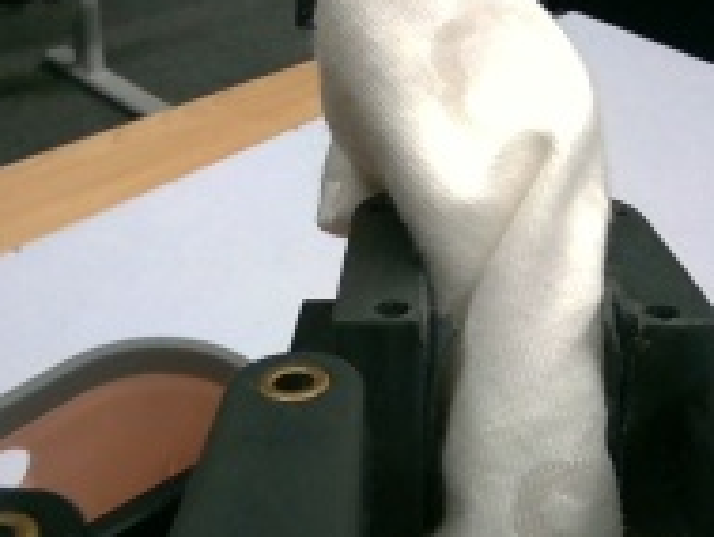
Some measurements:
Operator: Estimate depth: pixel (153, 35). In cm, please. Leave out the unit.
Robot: 228.7
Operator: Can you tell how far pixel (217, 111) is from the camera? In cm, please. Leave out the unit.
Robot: 59.3
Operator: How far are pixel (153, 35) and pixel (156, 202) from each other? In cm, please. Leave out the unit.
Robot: 195.9
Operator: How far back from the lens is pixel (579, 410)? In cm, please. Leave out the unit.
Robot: 8.4
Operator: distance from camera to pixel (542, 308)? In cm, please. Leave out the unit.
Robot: 8.8
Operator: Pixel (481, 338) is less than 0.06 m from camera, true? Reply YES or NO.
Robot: NO.
